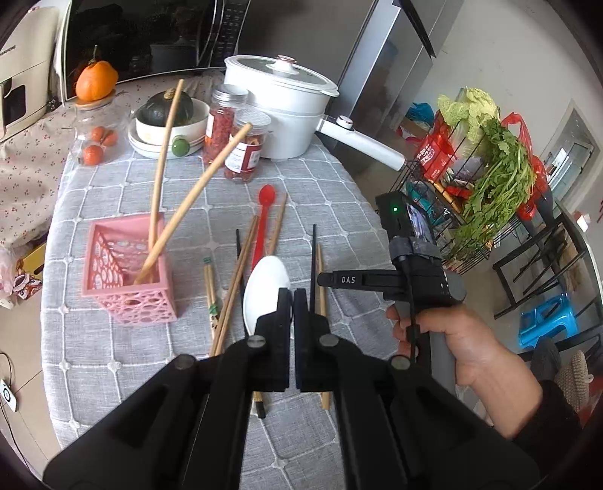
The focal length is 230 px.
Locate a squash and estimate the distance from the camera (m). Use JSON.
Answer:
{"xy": [153, 113], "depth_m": 0.310}

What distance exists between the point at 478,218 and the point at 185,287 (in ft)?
1.494

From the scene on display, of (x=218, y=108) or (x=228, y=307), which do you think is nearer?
(x=228, y=307)

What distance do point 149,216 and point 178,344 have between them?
0.442ft

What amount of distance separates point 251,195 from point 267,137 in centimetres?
11.6

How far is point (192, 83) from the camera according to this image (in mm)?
488

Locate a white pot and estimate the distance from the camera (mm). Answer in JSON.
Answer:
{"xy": [279, 109], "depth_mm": 354}

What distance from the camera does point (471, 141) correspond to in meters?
0.304

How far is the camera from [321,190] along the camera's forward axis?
44.4cm

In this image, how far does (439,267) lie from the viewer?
16.1 cm

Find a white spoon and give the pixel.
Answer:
(266, 290)

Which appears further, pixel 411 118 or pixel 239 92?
pixel 411 118

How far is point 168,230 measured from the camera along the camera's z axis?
14.1cm

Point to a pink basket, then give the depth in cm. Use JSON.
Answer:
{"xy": [140, 305], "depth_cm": 16.7}

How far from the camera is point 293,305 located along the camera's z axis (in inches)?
4.39

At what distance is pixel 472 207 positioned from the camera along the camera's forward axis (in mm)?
304

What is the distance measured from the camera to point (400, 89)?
2.389 ft

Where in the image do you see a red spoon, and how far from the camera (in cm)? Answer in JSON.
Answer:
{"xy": [264, 215], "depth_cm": 34.9}

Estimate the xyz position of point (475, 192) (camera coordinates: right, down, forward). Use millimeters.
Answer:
(304, -73, 290)

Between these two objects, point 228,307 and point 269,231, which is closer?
point 228,307

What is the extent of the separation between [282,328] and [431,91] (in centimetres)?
295.2

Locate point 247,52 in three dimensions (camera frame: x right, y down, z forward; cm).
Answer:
(-15.6, -66.0, 62.7)
